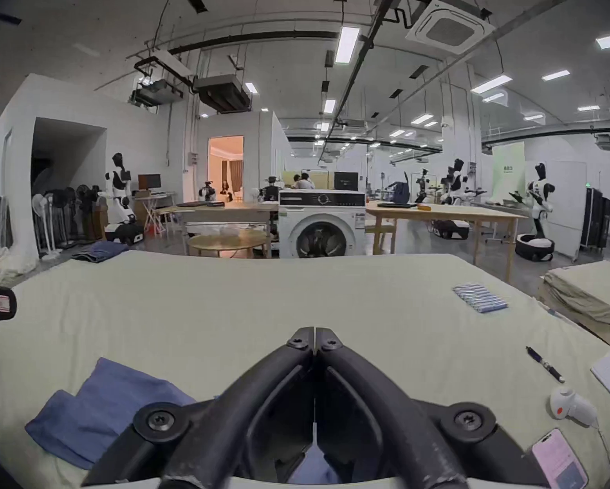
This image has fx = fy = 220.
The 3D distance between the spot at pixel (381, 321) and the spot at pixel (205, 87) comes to 5.98 m.
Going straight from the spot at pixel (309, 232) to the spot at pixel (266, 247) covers 0.46 m.
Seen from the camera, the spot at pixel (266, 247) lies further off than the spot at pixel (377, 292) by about 1.16 m.
